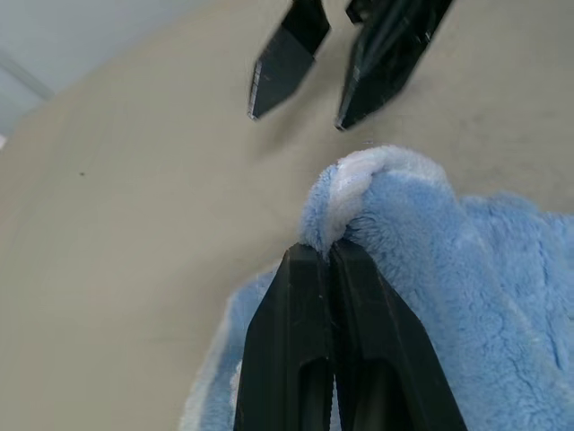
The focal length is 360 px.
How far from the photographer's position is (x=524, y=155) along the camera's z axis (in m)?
0.167

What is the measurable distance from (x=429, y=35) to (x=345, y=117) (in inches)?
1.52

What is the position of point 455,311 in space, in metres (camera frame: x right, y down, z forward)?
(0.047, 0.026, 0.098)

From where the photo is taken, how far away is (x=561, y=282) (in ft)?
0.329

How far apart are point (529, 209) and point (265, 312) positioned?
0.350 ft

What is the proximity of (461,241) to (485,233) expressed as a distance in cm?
1.5

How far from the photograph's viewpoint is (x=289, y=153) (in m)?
0.241

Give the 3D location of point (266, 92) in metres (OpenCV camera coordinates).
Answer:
(-0.011, -0.066, 0.188)

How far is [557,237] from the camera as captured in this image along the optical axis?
10.9cm

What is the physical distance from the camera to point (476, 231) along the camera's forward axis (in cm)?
11.3

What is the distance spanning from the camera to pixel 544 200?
5.66 inches

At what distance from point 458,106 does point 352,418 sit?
18.9 cm

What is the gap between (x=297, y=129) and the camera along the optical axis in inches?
9.78

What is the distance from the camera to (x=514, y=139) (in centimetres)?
17.4

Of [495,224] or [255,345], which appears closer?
[255,345]

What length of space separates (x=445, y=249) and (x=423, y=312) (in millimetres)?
21

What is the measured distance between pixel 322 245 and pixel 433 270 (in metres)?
0.039

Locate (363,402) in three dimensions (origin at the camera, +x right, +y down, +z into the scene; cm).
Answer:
(1.4, 3.3, 6.2)

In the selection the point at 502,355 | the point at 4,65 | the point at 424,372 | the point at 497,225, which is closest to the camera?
the point at 424,372

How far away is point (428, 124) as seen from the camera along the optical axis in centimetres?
20.3

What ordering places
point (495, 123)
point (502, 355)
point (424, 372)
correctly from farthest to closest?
1. point (495, 123)
2. point (502, 355)
3. point (424, 372)

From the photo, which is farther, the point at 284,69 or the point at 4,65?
the point at 4,65

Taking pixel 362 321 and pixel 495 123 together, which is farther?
pixel 495 123
